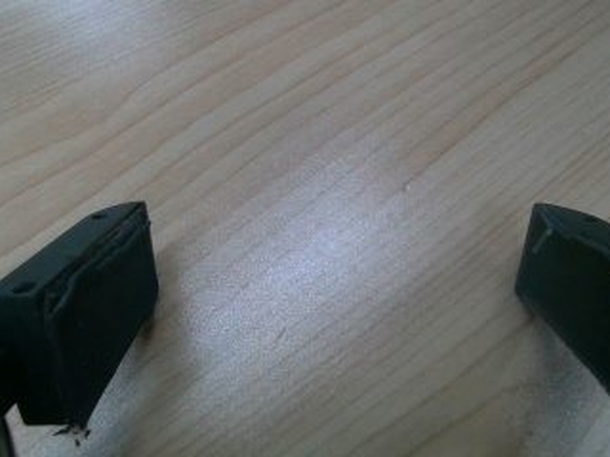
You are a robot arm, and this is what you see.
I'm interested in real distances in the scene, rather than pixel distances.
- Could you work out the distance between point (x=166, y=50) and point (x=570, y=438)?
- The distance separating point (x=166, y=50) and point (x=570, y=438) is roughly 6.0 inches.
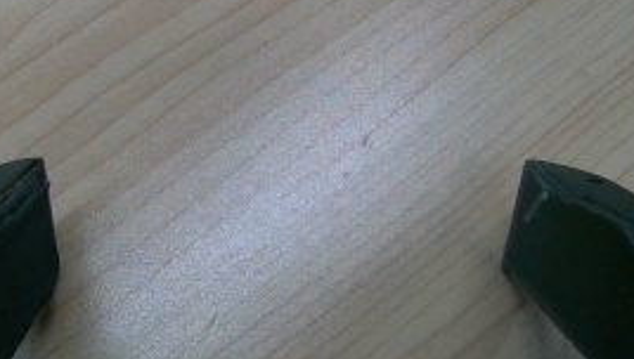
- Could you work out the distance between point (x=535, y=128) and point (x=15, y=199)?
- The distance separating point (x=535, y=128) and point (x=15, y=199) is roughly 4.3 inches.
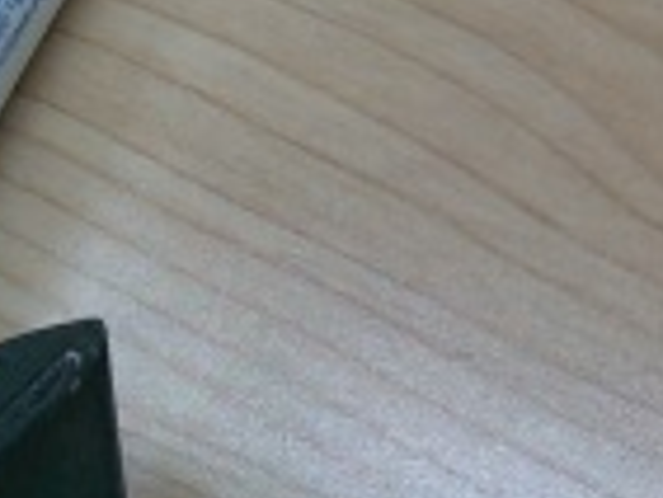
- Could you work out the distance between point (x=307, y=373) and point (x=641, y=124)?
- The distance separating point (x=307, y=373) and point (x=641, y=124) is roughly 2.0 inches.
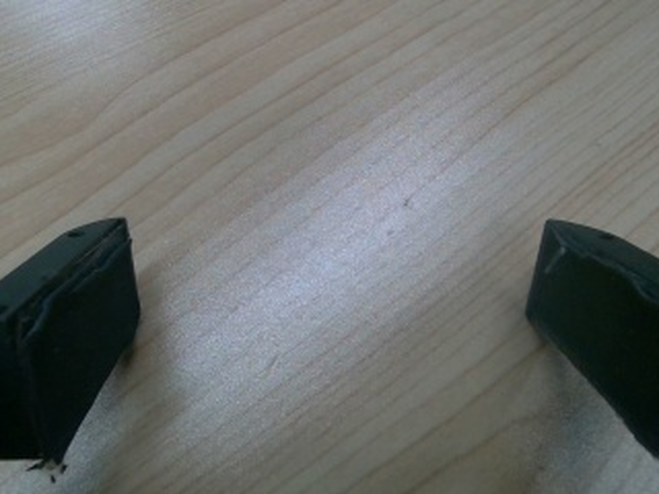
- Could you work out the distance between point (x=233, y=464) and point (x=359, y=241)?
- The distance separating point (x=233, y=464) and point (x=359, y=241) is roughly 2.2 inches.
